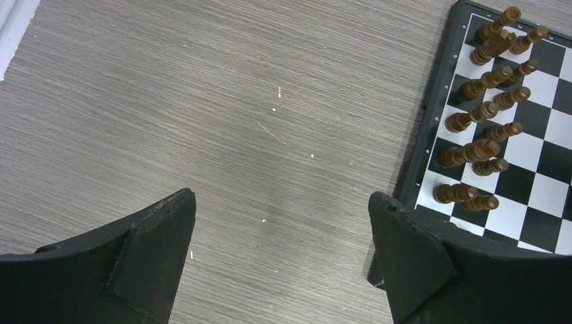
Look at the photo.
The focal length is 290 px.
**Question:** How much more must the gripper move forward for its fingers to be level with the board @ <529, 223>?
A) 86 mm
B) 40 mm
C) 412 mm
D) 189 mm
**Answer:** B

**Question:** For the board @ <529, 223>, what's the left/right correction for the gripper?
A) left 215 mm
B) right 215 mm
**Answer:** B

